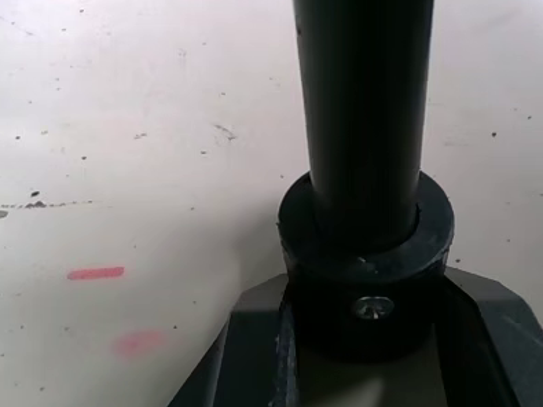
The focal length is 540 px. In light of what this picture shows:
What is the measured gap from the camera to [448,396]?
0.279 feet

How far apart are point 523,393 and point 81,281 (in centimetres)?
8.7

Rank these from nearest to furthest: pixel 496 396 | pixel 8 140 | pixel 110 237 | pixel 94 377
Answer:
1. pixel 496 396
2. pixel 94 377
3. pixel 110 237
4. pixel 8 140

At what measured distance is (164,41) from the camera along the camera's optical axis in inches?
6.87

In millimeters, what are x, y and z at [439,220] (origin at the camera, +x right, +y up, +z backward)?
(26, -3, -84)

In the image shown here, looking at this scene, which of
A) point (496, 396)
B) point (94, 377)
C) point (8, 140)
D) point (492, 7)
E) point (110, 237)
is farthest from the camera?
point (492, 7)

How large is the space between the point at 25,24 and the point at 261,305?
15.4 centimetres

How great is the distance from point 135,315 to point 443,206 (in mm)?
62

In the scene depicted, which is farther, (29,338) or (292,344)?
(29,338)

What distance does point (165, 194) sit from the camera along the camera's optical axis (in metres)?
0.129

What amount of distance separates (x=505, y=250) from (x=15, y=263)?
0.104 meters

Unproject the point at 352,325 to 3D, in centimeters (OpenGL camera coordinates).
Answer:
(1.3, -1.9, -8.4)

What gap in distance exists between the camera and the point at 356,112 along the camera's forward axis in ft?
0.216

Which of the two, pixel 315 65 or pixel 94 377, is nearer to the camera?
pixel 315 65

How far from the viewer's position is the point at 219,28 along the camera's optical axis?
0.583 ft

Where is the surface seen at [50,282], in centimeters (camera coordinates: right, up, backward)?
(-4.6, -1.6, -11.5)

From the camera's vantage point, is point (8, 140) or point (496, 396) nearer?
point (496, 396)

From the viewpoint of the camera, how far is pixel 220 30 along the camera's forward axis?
0.176 metres

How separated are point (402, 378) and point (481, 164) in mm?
61

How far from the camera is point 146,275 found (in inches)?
4.45

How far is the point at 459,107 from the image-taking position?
145mm

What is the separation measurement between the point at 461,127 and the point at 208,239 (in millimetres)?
72

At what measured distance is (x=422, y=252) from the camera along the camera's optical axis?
0.263 feet
